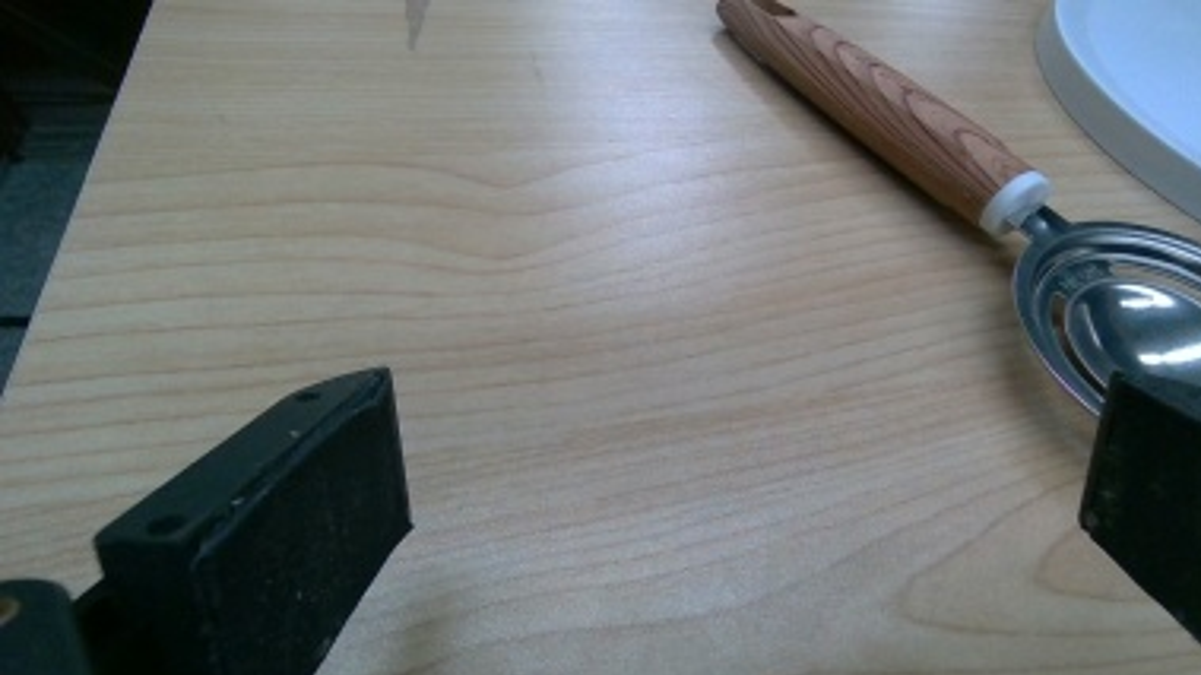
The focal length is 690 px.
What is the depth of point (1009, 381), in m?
0.149
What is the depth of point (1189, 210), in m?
0.196
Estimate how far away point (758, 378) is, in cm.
14.1
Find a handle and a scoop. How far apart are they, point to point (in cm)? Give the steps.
Handle: pixel (936, 147), depth ≈ 17.2 cm
Scoop: pixel (1139, 305), depth ≈ 15.3 cm
Gap across the image ≈ 5.7 cm
Depth gap = 17.2 − 15.3 = 1.9 cm
Straight-line distance = √(gap across the image² + depth gap²) = √(5.7² + 1.9²) = 6.0 cm
